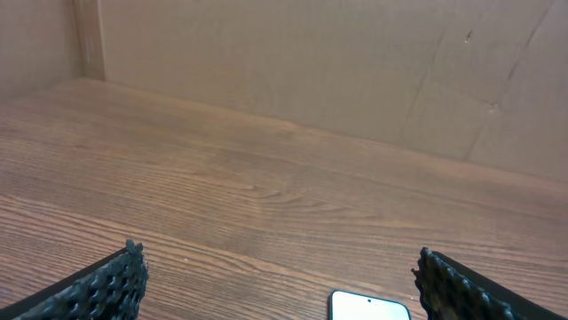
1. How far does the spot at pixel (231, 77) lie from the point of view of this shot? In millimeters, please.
612 millimeters, roughly.
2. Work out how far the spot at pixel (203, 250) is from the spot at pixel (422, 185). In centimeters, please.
Straight line: 37.4 centimeters.
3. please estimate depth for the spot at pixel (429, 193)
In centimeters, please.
I'd say 47.0 centimeters.
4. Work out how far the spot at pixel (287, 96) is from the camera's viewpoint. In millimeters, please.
611 millimeters.
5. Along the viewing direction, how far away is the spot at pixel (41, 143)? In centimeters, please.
The spot at pixel (41, 143) sits about 41.9 centimeters away.
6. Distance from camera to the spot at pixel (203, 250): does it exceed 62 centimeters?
Nope.
